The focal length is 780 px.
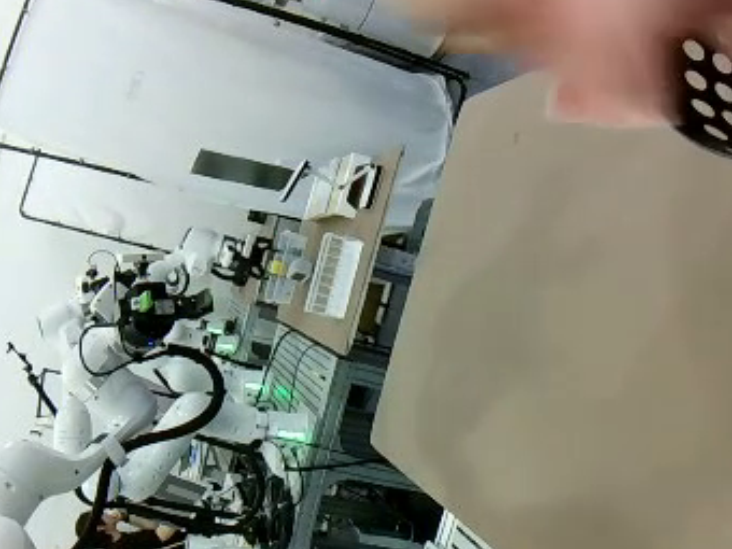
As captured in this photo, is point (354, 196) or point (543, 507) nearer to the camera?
point (543, 507)

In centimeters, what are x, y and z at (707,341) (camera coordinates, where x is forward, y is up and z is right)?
(58.4, -4.9, 27.4)

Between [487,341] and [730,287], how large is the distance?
41.5 cm

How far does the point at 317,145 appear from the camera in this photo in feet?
14.177

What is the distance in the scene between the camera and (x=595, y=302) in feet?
2.483

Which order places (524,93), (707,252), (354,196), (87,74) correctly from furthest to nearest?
(87,74)
(354,196)
(524,93)
(707,252)

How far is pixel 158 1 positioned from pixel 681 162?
375.2 cm

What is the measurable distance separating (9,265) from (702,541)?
4079 mm

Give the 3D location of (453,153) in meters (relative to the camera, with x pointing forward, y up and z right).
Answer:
(1.261, 0.199, 0.140)

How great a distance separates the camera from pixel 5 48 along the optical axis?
3.808 m

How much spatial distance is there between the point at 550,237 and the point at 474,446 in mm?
264

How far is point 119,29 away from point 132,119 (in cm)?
49.7

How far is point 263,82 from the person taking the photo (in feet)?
13.657

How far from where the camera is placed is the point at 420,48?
162.63 inches

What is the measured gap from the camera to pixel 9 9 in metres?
3.779

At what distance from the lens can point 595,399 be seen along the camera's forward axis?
27.86 inches

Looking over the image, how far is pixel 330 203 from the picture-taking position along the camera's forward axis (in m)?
2.835

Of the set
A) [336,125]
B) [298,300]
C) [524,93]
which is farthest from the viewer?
[336,125]

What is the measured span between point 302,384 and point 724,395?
2.116 m

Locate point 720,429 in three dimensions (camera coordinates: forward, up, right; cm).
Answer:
(53.9, -11.2, 26.8)

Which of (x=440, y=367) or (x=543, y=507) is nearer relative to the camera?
(x=543, y=507)

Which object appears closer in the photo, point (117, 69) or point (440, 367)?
point (440, 367)

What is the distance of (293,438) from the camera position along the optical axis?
7.665 feet
